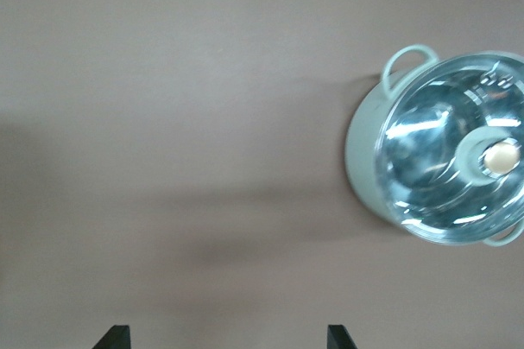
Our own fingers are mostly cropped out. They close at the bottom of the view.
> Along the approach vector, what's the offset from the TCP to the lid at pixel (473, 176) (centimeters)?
Around 22.8 cm forward.
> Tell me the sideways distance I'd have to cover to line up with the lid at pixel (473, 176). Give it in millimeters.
Maybe 269 mm to the right.
